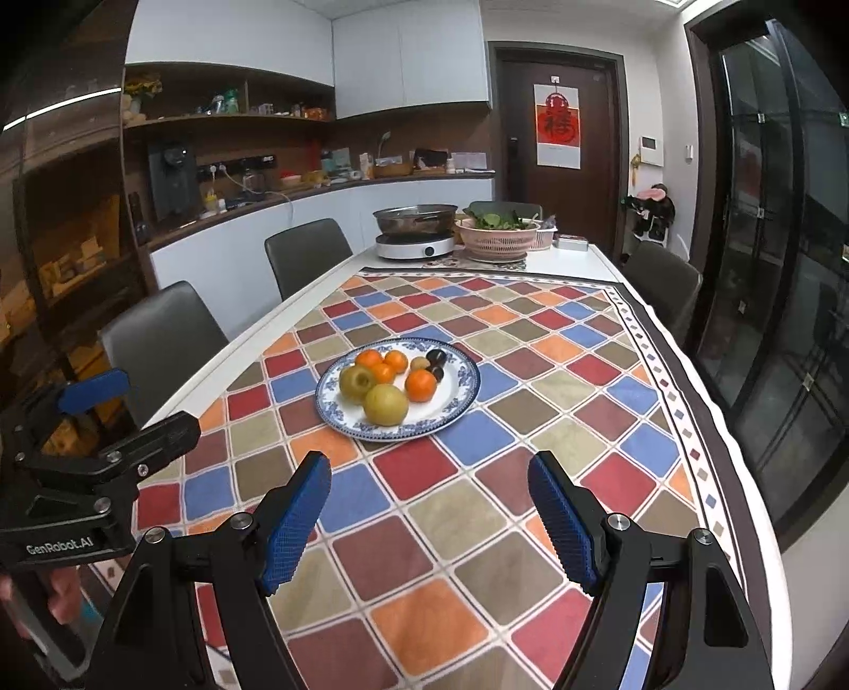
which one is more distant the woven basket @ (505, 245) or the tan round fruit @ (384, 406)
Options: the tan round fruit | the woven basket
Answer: the woven basket
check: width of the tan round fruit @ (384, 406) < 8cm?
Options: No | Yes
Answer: Yes
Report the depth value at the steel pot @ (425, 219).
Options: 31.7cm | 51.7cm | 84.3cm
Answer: 84.3cm
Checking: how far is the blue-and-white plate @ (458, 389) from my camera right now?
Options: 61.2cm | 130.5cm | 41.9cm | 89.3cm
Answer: 41.9cm
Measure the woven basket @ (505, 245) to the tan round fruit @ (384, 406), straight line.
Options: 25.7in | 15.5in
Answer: 25.7in
